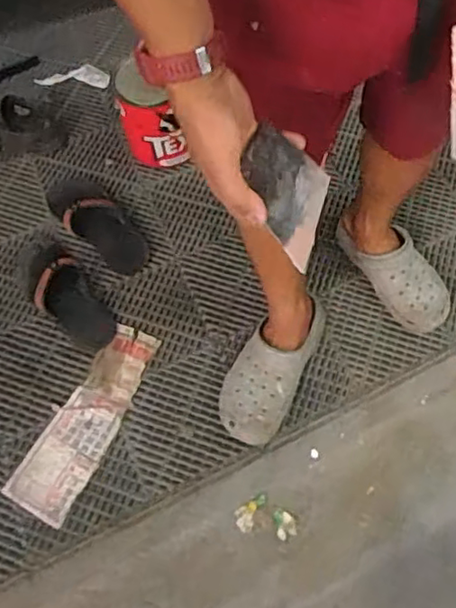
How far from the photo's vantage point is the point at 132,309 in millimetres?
1249

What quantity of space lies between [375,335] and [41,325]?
0.619 meters

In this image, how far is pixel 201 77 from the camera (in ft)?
1.589

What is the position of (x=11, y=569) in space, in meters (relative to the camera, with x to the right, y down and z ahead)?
(-0.321, 0.386, 1.085)

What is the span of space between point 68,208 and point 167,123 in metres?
0.264

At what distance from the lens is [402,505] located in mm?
1087

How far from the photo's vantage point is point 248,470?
111.6cm

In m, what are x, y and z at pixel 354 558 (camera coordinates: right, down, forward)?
(0.205, 0.384, 1.059)

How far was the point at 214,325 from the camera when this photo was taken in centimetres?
122.8

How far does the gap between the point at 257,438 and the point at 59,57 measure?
1043 millimetres

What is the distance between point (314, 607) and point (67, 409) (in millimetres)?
512

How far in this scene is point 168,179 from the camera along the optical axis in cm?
135.5

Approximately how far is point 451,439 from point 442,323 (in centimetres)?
19.7

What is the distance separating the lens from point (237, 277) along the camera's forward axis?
1.252 metres

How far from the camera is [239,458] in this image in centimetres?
112.5

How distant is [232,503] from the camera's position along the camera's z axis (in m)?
1.100

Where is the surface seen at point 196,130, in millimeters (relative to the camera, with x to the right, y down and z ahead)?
(-24, -142, 493)
